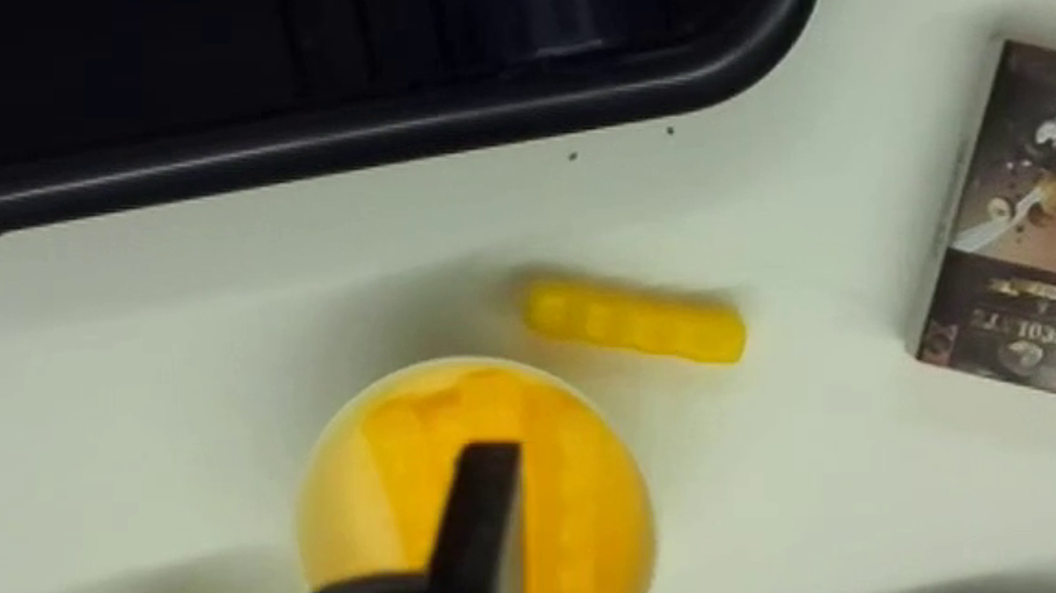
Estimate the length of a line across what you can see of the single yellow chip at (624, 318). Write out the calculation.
Actual span ≈ 5.2 cm
Opposite edges: (524, 303), (747, 338)
Span in pixels = √((747 − 524)² + (338 − 303)²) = 226 px
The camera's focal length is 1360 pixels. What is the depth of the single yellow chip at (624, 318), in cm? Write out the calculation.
Distance = focal length × actual span ÷ span in pixels = 1360 × 5.2 ÷ 226 = 31.3 cm
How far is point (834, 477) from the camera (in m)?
0.332
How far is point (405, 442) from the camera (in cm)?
29.2
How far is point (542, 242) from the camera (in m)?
0.324
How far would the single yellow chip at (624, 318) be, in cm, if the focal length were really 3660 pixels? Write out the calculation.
Distance = focal length × actual span ÷ span in pixels = 3660 × 5.2 ÷ 226 = 84.2 cm
